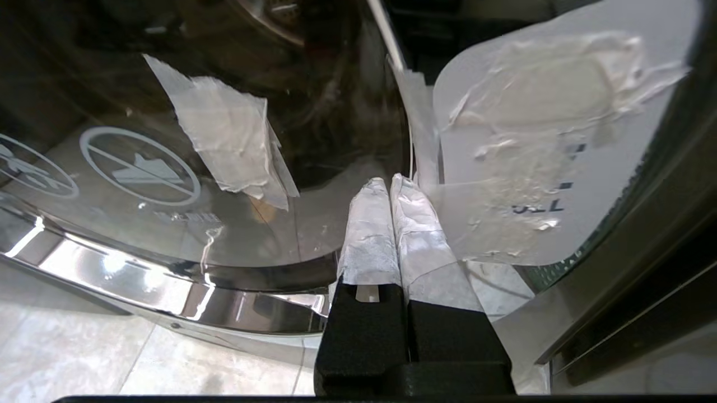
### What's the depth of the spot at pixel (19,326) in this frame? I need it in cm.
84.3 centimetres

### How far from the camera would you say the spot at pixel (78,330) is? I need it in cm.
80.1 centimetres

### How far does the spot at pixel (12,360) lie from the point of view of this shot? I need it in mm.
792 millimetres

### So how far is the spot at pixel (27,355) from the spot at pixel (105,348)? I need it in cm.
20.5 centimetres

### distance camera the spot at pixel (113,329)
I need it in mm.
780 millimetres

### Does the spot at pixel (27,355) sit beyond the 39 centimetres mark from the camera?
yep

